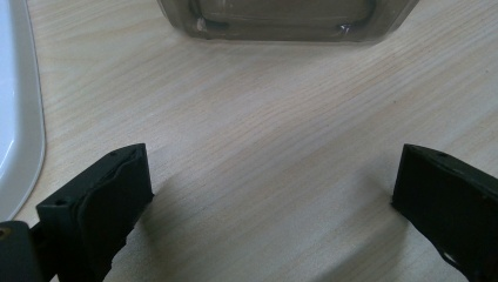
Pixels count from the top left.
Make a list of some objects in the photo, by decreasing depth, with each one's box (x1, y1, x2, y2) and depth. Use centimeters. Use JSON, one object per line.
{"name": "gray plastic container", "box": [159, 0, 418, 41], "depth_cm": 14.0}
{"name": "white plastic tray", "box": [0, 0, 45, 221], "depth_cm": 11.0}

